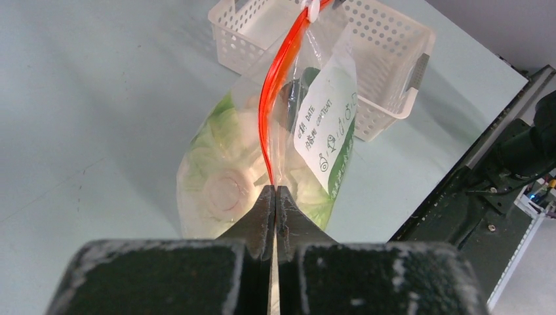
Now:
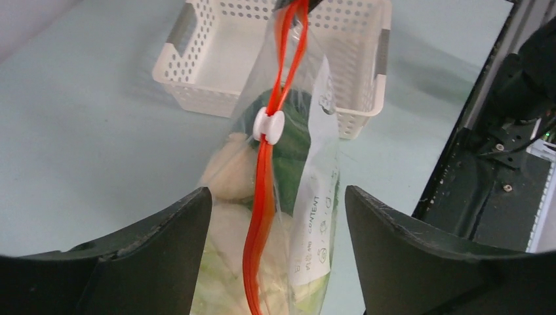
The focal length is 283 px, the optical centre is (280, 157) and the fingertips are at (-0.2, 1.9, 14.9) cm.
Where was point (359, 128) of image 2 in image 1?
[379, 130]
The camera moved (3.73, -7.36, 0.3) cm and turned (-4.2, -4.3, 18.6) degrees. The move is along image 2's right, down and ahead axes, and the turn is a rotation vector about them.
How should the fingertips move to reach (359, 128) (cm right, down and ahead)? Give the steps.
In image 1: (379, 130)
Lens distortion: small
Corrected for the turn = (379, 130) rotated by (4.2, 4.3, -18.6) degrees = (387, 73)
Disparity in y = 73 − 128 = -55 px
Pixels from centre = 73 − 157 = -84 px
Depth = (focal length × move down − pixels from centre × move ahead) / disparity = (283 × (-7.36) − (-84) × 0.3) / (-55) = (-2082.88 − (-25.2)) / (-55) = -2057.68 / (-55) = 37.4 cm
Right of the camera = (x − centre x) × depth / focal length = (359 − 280) × 37.4 / 283 = 10.4 cm
Down from the camera = (y − centre y) × depth / focal length = (128 − 157) × 37.4 / 283 = -3.8 cm
From the fingertips = (right, down, depth) − fingertips = (10.4, -3.8, 37.4) − (-0.2, 1.9, 14.9) = (10.6, -5.7, 22.5) cm
Would the fingertips close on that exact spot? no
